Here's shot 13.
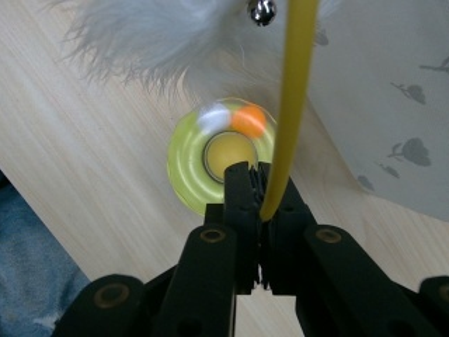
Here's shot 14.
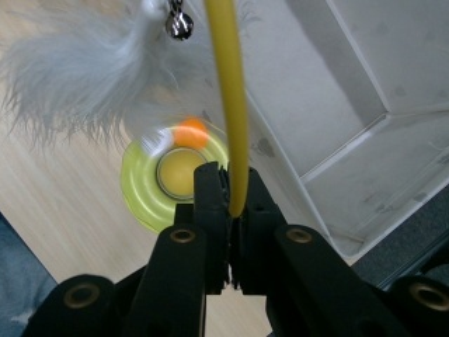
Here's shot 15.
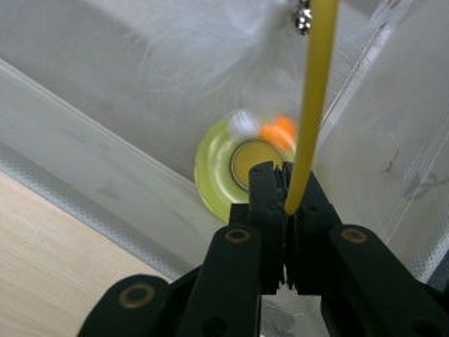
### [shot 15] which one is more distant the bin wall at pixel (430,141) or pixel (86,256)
pixel (86,256)

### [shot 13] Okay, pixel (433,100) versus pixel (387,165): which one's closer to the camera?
pixel (433,100)

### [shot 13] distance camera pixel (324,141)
approx. 295mm

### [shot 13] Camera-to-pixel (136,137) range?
approx. 282mm

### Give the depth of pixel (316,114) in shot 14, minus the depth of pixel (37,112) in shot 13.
195mm

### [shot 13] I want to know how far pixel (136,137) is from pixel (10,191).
approx. 213mm

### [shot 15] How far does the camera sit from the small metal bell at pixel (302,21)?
approx. 270mm

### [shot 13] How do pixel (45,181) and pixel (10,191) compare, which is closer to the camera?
pixel (45,181)

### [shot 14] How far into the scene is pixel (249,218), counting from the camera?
approx. 81mm

